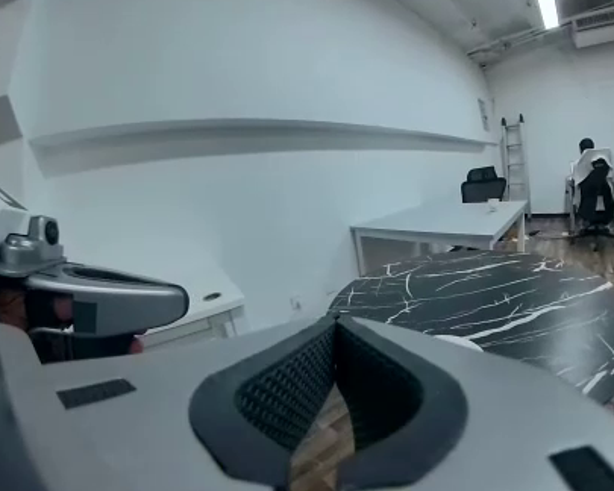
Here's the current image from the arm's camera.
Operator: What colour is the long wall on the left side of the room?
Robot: White
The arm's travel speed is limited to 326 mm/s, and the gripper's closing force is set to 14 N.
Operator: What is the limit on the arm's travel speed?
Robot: The arm's travel speed is limited to 326 mm/s.
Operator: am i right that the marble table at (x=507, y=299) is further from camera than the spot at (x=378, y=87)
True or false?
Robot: False.
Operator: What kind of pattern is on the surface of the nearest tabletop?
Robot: White marble-like veins
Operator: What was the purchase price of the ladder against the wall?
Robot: The photo cannot show that.
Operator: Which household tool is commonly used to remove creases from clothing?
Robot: An iron
